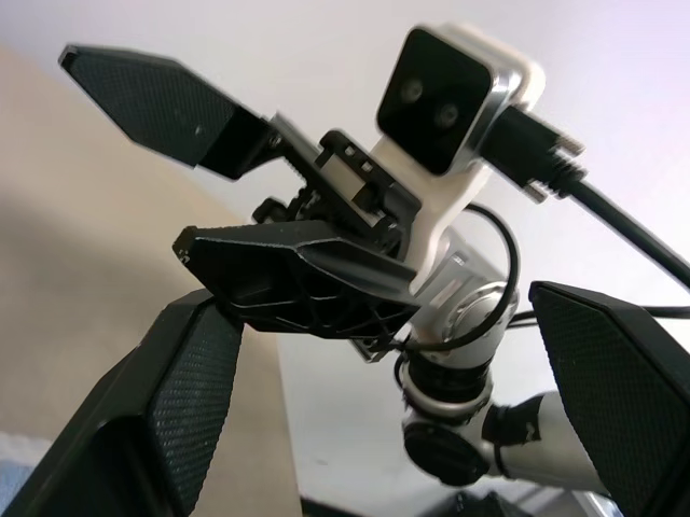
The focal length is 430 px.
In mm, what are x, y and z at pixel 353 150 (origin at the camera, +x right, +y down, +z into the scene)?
(3, -40, 154)

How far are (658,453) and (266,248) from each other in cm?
7.1

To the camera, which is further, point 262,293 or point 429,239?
point 429,239

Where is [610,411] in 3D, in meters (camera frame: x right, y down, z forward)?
(0.046, 0.027, 0.073)

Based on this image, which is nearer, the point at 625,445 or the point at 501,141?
the point at 625,445

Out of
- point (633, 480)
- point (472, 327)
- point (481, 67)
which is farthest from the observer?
point (472, 327)

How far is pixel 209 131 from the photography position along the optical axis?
0.133m

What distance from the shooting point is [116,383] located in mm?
62

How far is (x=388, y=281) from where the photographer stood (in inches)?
4.21

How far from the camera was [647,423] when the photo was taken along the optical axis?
2.54 inches

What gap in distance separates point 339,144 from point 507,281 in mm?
160

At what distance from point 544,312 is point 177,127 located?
112 millimetres

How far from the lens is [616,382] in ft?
0.235

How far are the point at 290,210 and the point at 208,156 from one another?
3.4cm

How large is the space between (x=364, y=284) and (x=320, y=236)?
15mm

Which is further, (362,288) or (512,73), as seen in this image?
(512,73)

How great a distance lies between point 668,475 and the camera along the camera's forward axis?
0.062m

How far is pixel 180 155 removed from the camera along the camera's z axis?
0.430ft

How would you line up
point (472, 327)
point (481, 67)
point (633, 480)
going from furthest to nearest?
point (472, 327) → point (481, 67) → point (633, 480)

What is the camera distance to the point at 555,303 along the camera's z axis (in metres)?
0.095

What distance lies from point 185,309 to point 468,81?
0.373 feet

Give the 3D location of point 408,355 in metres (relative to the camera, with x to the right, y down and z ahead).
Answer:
(0.045, 0.069, 0.308)

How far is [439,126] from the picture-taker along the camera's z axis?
0.487 ft
